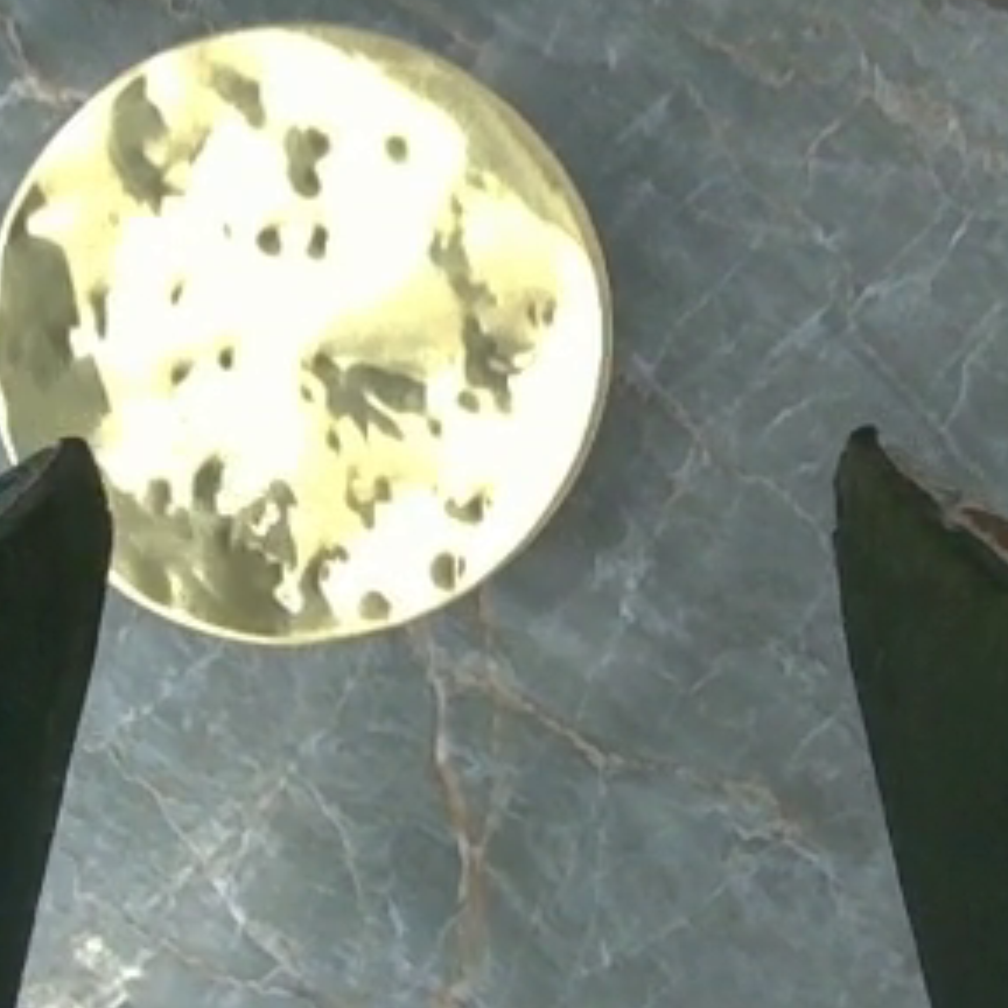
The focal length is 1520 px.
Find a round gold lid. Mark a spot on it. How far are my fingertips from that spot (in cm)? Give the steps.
Where the fingertips would meet: pixel (470, 476), depth: about 15.0 cm
Round gold lid: pixel (302, 264), depth: about 20.2 cm
Ahead = object depth - fingertip depth = 20.2 - 15.0 = 5.2 cm
Right of the fingertips: about -2.3 cm
Down from the fingertips: about -2.2 cm
Straight-line distance = sqrt(ahead^2 + right^2 + down^2) = sqrt(5.2^2 + (-2.3)^2 + (-2.2)^2) = 6.1 cm
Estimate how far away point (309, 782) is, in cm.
26.6
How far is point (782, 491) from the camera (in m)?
0.272
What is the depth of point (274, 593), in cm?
19.7
